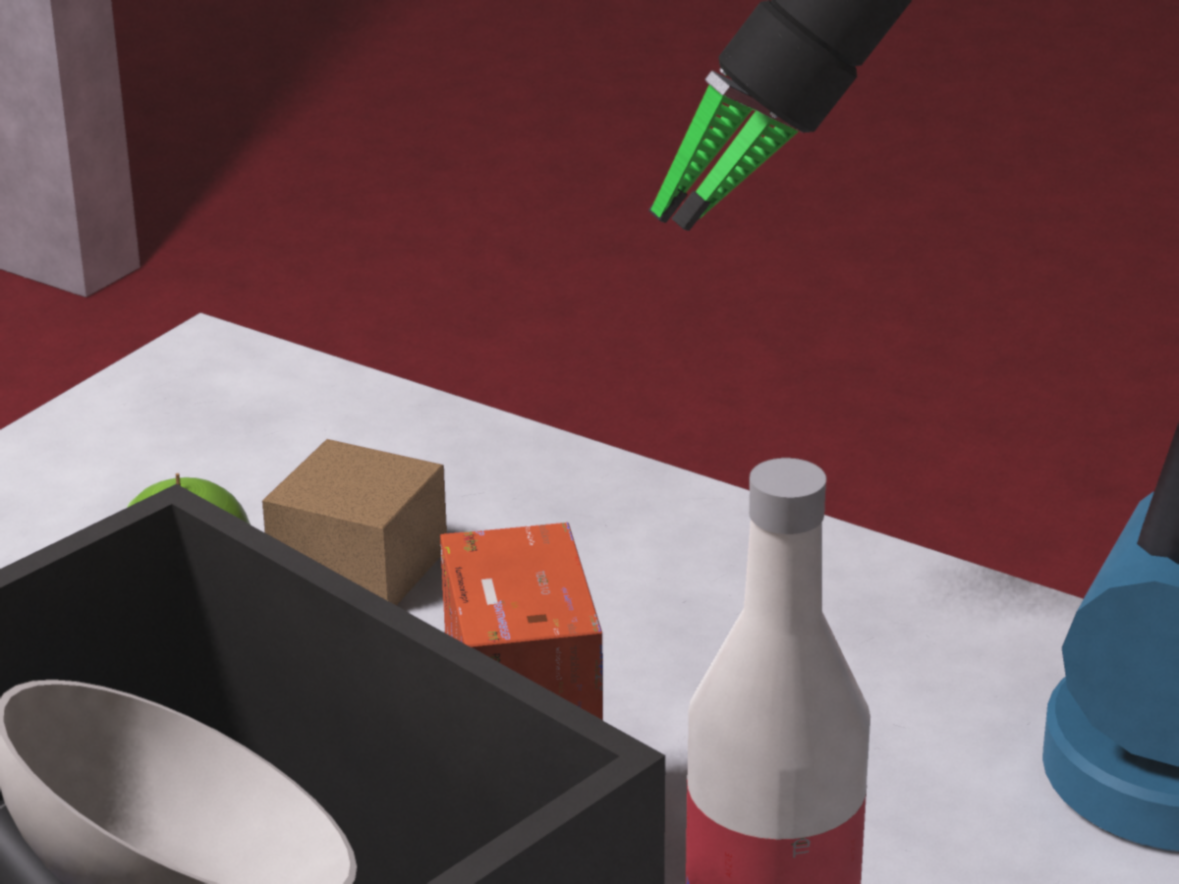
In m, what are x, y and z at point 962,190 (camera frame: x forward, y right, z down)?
(3.579, 0.526, -0.356)

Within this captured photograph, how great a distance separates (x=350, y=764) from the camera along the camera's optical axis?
112.0cm

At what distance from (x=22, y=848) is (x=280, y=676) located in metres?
0.164

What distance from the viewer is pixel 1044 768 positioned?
131.9cm

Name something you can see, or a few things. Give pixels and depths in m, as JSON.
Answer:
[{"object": "bottle", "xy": [779, 713], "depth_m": 1.023}]

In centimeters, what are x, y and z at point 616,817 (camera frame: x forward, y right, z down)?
(96.9, 1.0, 14.4)

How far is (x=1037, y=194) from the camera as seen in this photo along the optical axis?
356.2 cm

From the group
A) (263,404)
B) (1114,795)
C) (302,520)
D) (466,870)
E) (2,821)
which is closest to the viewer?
(466,870)

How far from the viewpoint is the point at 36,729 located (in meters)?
1.023

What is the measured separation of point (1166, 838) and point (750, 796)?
0.319m

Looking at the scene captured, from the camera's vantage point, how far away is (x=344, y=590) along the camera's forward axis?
3.545 ft

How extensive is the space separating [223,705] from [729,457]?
1798mm

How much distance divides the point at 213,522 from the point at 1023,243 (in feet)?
8.003

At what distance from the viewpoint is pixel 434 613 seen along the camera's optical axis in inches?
57.37

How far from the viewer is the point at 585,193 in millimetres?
3578

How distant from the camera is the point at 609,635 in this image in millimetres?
1437

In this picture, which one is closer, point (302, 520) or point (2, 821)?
point (2, 821)

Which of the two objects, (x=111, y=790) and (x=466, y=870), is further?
(x=111, y=790)
